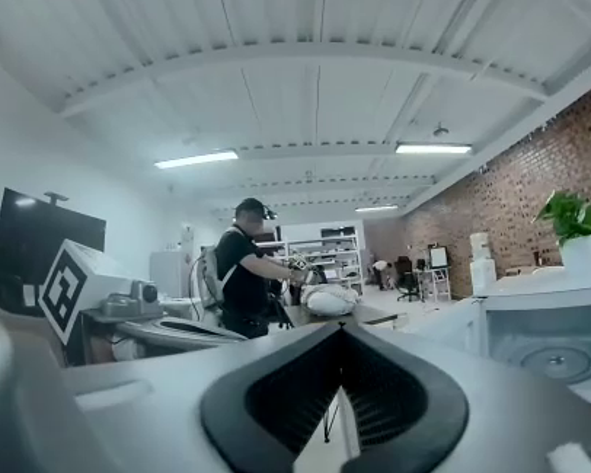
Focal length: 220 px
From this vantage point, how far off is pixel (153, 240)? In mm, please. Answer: 3726 mm
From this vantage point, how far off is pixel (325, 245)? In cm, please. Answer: 453.5 cm
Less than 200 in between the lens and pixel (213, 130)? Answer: yes
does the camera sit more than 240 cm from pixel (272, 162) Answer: yes
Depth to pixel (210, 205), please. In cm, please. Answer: 492.1 cm
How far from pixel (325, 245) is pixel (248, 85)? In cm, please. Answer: 325.2 cm
